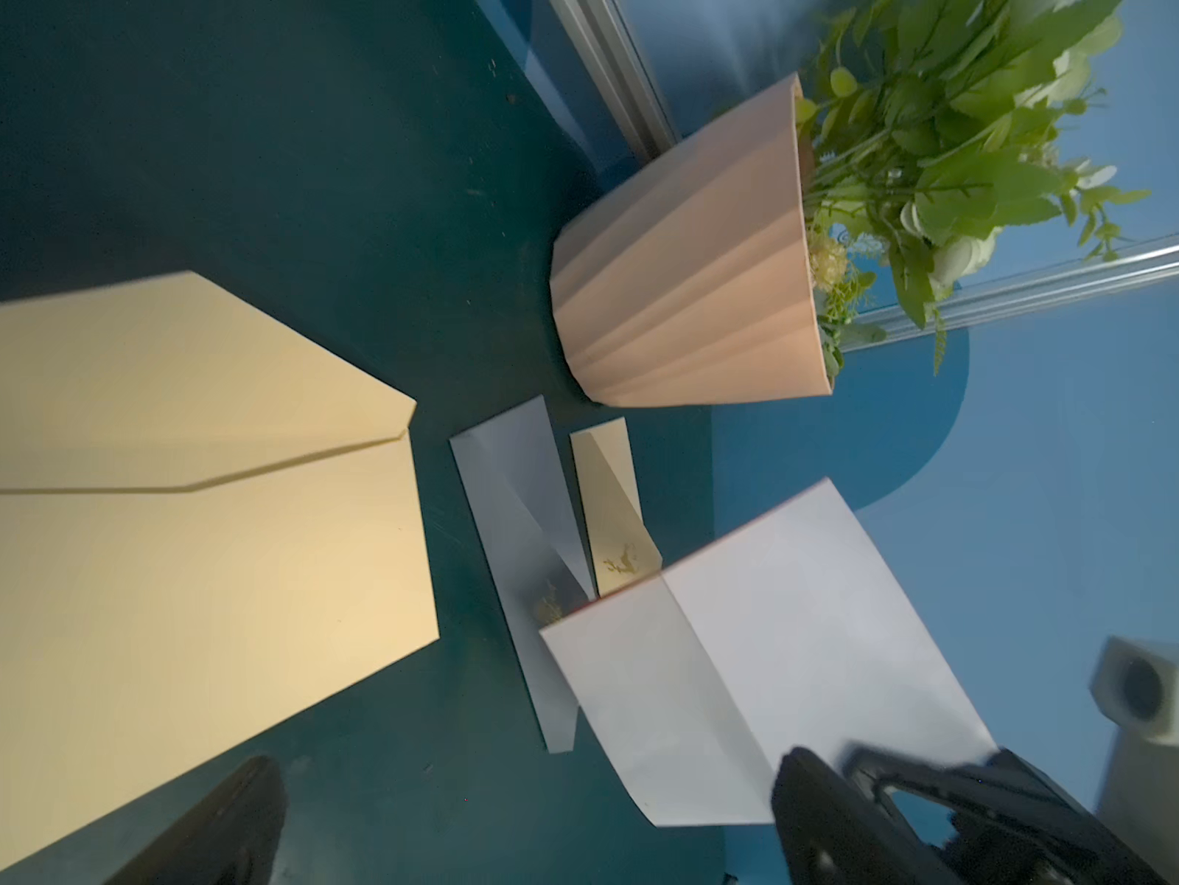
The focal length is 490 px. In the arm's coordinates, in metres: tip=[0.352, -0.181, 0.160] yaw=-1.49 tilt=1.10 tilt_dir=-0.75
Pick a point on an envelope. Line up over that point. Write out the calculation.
Envelope: at (128, 542)
Spot straight below the gripper: (196, 667)
Error right in the picture ≈ -0.025 m
Error up in the picture ≈ 0.041 m
Picture right, in the arm's axes = (cos(yaw), sin(yaw)) = (cos(-1.49), sin(-1.49)) = (0.081, -0.997)
Picture up, in the arm's axes = (-sin(yaw), cos(yaw)) = (0.997, 0.081)
Move = error right · picture right + error up · picture up = -0.025 · (0.081, -0.997) + 0.041 · (0.997, 0.081) = (0.039, 0.028) m
Target = tip + move = (0.352, -0.181) + (0.039, 0.028) = (0.391, -0.153) m
Length of the move = √(0.039² + 0.028²) = 0.048 m
Lined up already (within 0.02 m)? 0.048 ≥ 0.02, so no
